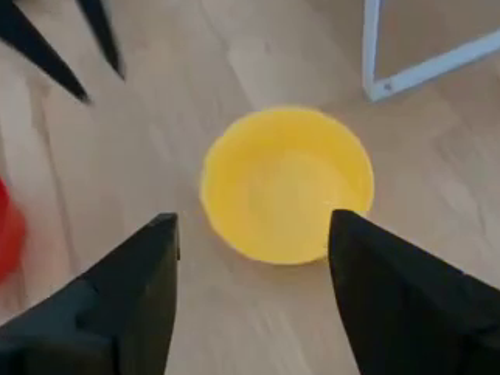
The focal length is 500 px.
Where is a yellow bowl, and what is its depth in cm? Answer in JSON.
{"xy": [286, 171], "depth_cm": 39.5}
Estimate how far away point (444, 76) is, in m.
0.412
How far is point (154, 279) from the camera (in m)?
0.076
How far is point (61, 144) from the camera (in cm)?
47.4
